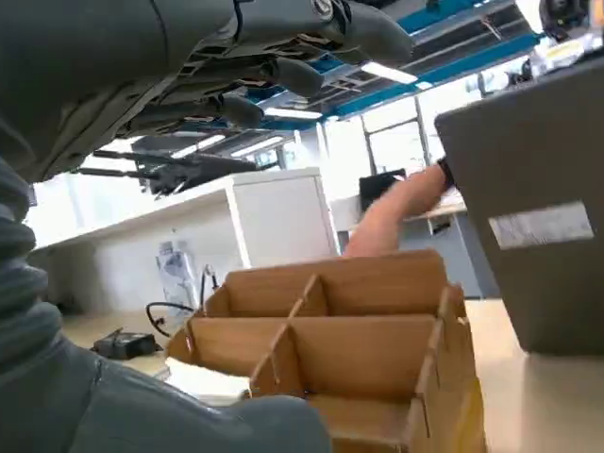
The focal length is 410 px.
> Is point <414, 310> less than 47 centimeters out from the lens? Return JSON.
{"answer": true}
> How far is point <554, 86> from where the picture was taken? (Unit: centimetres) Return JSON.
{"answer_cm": 25.7}
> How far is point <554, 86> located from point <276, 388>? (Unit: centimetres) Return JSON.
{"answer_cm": 26.3}
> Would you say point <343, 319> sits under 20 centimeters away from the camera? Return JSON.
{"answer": false}
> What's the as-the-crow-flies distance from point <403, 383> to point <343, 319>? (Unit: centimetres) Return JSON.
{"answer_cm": 5.2}
